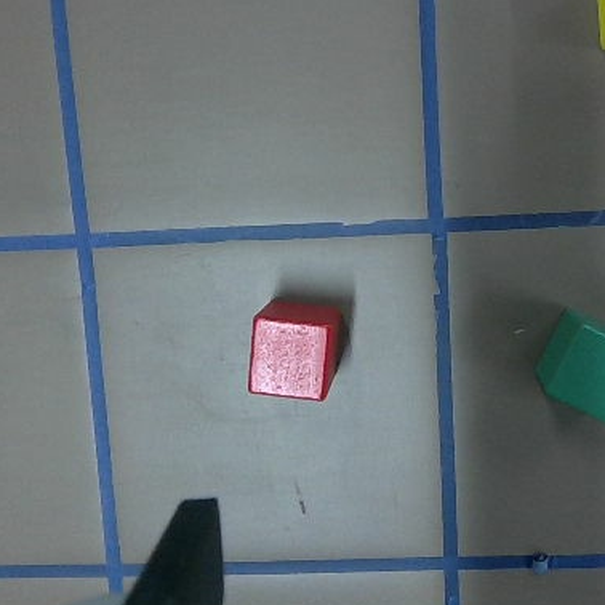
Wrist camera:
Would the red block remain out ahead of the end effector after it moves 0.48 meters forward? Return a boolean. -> false
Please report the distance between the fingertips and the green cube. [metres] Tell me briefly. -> Straight-line range from the fingertips to the green cube: 0.313 meters.
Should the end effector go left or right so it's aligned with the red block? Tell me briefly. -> For alignment with the red block, the direction of travel is left.
